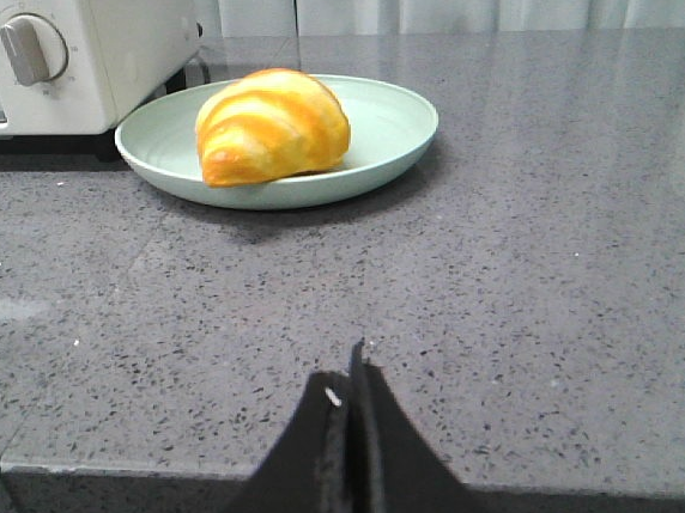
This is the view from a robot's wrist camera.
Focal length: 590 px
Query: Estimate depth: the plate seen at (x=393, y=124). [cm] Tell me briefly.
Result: Seen from the camera, the plate seen at (x=393, y=124) lies at a depth of 40.0 cm.
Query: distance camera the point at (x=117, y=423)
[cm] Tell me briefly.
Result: The estimated depth of the point at (x=117, y=423) from the camera is 19.6 cm.
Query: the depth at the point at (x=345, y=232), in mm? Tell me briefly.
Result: The point at (x=345, y=232) appears at a camera distance of 300 mm.
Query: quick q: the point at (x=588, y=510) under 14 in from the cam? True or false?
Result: True.
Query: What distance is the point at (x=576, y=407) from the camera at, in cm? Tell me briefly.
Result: Along the camera's viewing axis, the point at (x=576, y=407) is 19.7 cm out.
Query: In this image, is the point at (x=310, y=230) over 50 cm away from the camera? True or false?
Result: False.
